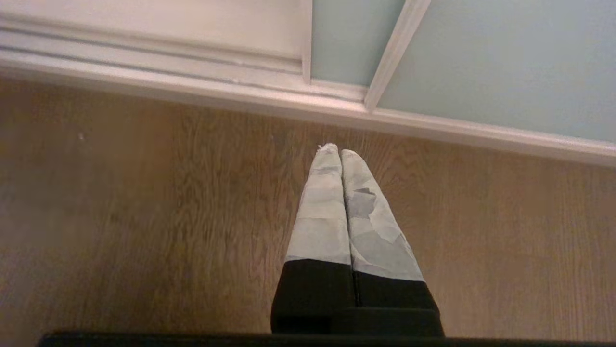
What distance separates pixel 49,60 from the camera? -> Maybe 60.2 cm.
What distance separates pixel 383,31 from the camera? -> Maybe 43.0 cm.
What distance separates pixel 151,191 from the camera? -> Maybe 62.4 cm.
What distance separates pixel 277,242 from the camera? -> Maybe 61.2 cm.
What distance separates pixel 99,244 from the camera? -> Maybe 60.1 cm.
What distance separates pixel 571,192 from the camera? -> Maybe 65.5 cm.
